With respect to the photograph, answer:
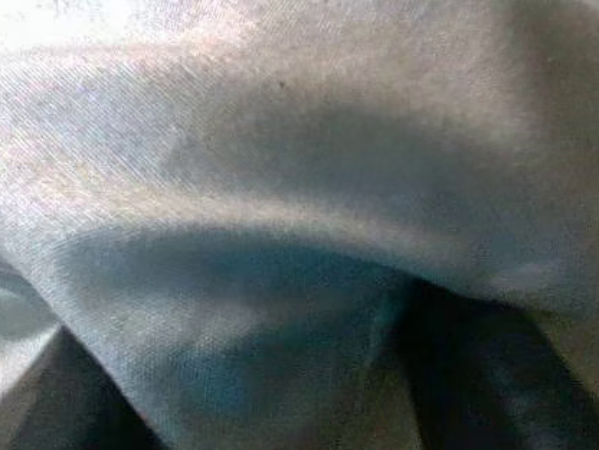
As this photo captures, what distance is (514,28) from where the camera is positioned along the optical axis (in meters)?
0.066

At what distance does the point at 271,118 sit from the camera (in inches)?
2.28

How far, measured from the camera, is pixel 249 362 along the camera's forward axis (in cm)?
6.5

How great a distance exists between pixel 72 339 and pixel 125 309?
0.038 feet

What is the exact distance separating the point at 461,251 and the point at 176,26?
39 millimetres

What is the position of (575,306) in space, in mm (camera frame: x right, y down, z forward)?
(34, 10, 75)

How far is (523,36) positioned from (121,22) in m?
0.043

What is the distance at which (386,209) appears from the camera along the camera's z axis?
0.203 ft

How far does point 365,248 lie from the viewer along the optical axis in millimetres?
63

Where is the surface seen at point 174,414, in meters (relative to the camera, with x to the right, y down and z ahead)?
(-0.014, 0.021, 0.063)

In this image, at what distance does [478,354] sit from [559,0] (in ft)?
0.131

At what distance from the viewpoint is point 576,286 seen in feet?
0.240

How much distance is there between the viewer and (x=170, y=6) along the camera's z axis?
64mm

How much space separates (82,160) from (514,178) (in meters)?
0.045

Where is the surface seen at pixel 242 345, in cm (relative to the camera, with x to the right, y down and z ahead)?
(-0.6, 1.3, 6.4)

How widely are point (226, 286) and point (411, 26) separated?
3.3 centimetres

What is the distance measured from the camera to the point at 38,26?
6.9cm

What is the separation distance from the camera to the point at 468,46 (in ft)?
0.210
